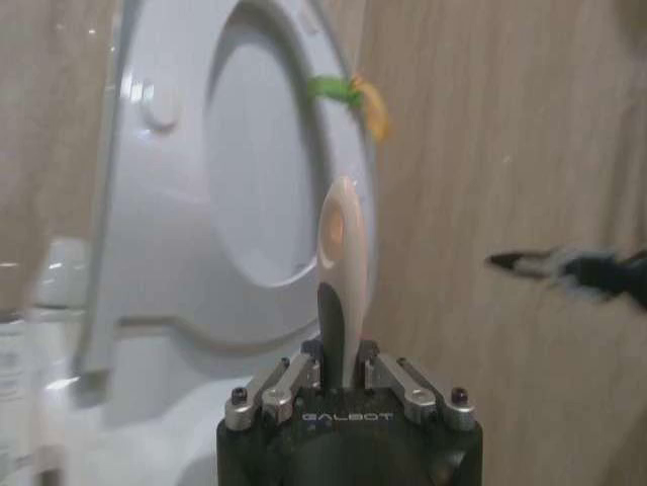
How far is the handle @ x=339, y=252 to the lid @ x=173, y=203? Give it in cm. No need to be exact. Digits only.

23

what depth is the handle @ x=339, y=252 at
Give it in cm. No need to be exact. Digits only.

16

Which is farther away in this picture, the surface at x=598, y=88 or the lid @ x=173, y=203?

surface at x=598, y=88

